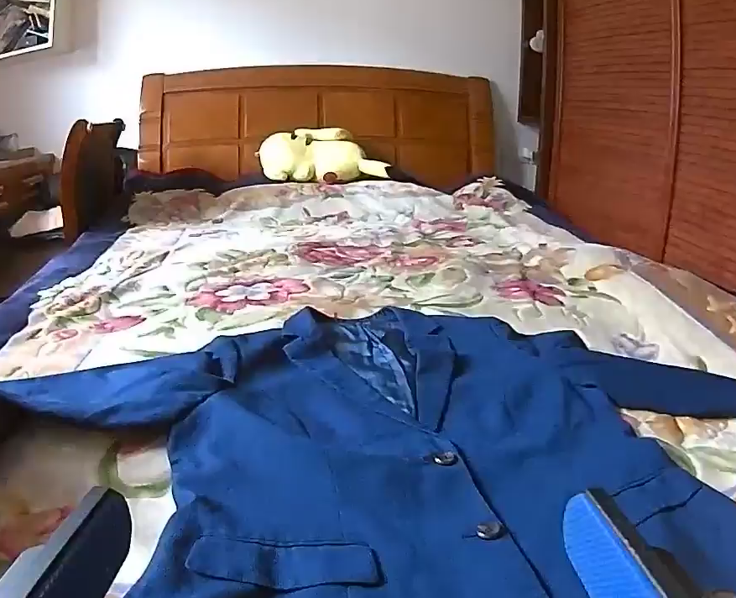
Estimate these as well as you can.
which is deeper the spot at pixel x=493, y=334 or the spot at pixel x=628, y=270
The spot at pixel x=628, y=270
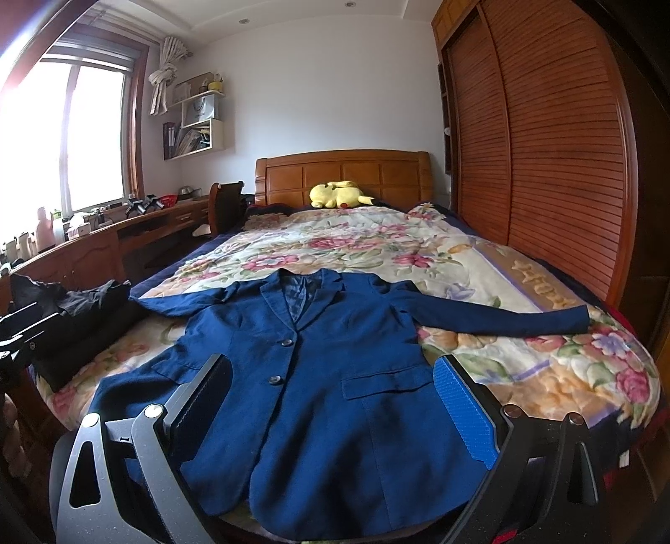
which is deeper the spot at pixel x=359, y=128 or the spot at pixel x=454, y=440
The spot at pixel x=359, y=128
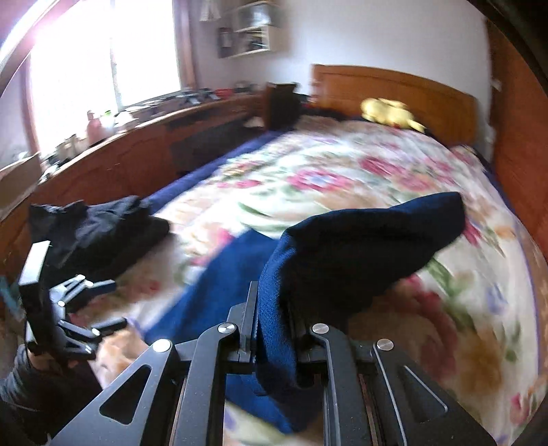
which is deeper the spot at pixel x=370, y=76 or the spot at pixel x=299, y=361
The spot at pixel x=370, y=76
